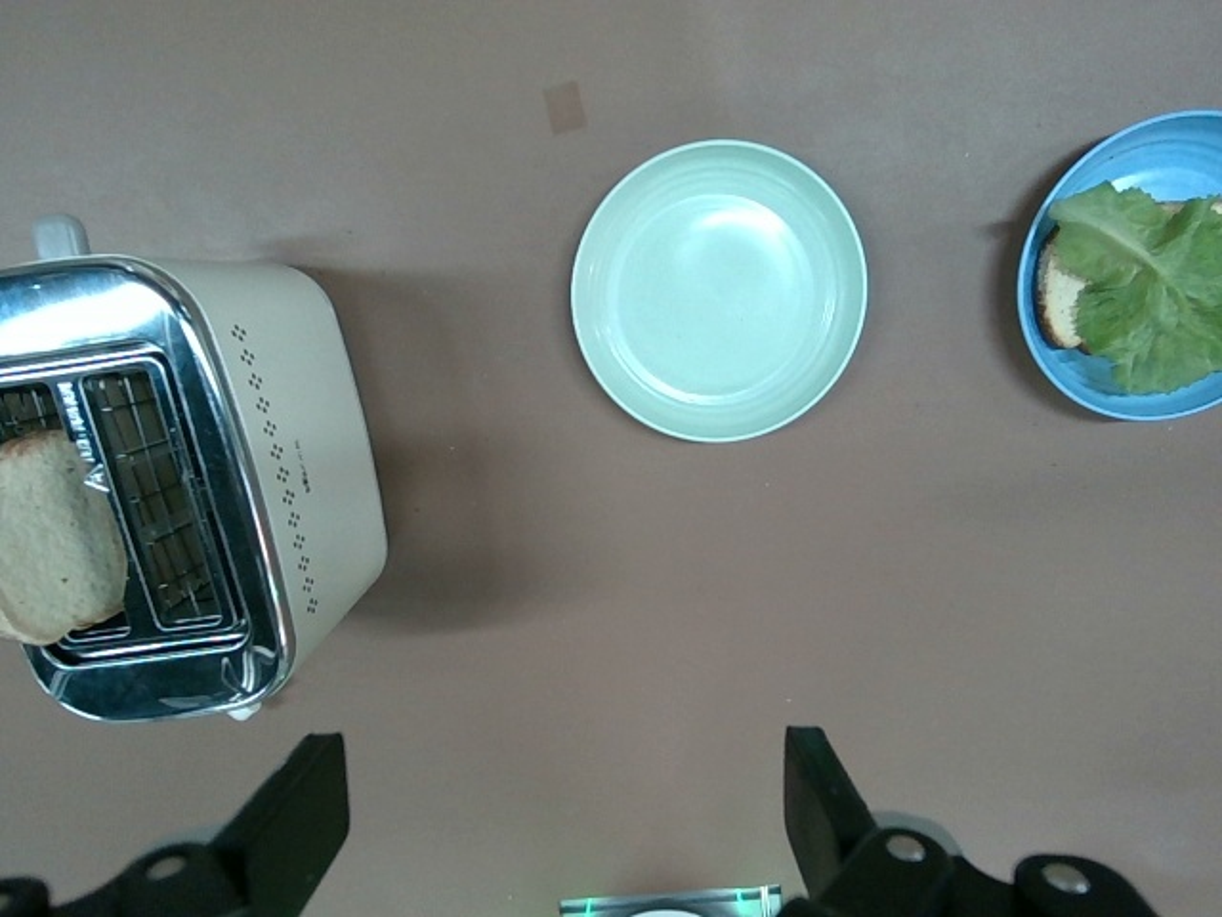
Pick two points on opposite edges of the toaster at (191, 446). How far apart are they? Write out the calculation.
True size ~ 24.6 cm
Edges: (187, 263), (197, 714)
Size in pixels = sqrt((197 - 187)**2 + (714 - 263)**2) = 451 px
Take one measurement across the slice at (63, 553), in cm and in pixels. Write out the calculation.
True size ~ 10.3 cm
Edges: (63, 434), (63, 635)
Size in pixels = 635 - 434 = 201 px
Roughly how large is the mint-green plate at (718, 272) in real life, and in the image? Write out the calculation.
True size ~ 19.9 cm
Edges: (718, 140), (718, 440)
Size in pixels = 440 - 140 = 300 px
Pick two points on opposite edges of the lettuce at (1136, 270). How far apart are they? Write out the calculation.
True size ~ 13.3 cm
Edges: (1136, 190), (1136, 392)
Size in pixels = 392 - 190 = 202 px
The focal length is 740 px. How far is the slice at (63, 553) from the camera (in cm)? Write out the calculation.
Distance from the camera = focal length * true size / size in pixels = 740 * 10.3 / 201 = 37.9 cm
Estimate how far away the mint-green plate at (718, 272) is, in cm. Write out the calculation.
Distance from the camera = focal length * true size / size in pixels = 740 * 19.9 / 300 = 49.1 cm
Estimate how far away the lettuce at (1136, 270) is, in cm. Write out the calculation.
Distance from the camera = focal length * true size / size in pixels = 740 * 13.3 / 202 = 48.7 cm
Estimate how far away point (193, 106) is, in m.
0.502
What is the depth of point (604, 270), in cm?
50.5
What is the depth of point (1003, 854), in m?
0.623
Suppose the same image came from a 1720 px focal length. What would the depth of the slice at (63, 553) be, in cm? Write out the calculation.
Distance from the camera = focal length * true size / size in pixels = 1720 * 10.3 / 201 = 88.1 cm
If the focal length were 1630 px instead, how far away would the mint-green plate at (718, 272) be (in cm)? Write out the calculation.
Distance from the camera = focal length * true size / size in pixels = 1630 * 19.9 / 300 = 108.1 cm
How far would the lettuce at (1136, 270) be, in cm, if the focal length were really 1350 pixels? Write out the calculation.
Distance from the camera = focal length * true size / size in pixels = 1350 * 13.3 / 202 = 88.9 cm
